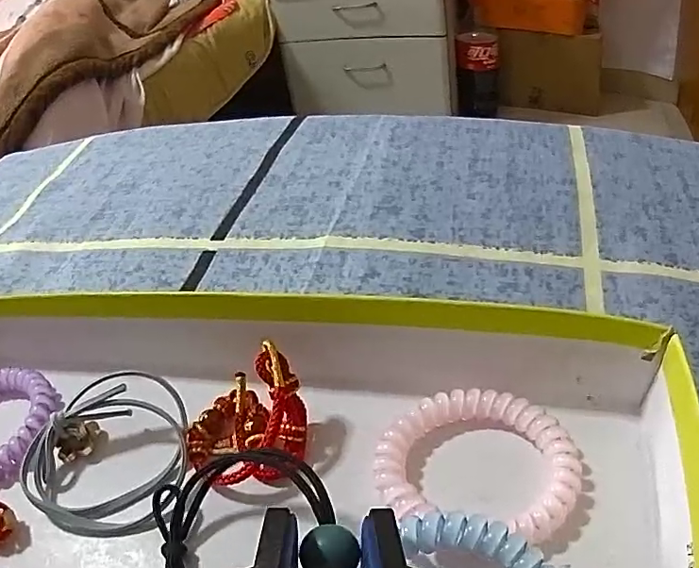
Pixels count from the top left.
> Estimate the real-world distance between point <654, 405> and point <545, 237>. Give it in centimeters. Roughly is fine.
Around 9 cm
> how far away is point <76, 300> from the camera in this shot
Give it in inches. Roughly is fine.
Around 7 in
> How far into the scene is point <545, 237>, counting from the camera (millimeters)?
Around 221 mm
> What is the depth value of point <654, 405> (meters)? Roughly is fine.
Around 0.14 m
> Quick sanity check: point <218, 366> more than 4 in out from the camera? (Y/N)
Y
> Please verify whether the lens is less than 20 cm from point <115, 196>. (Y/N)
N
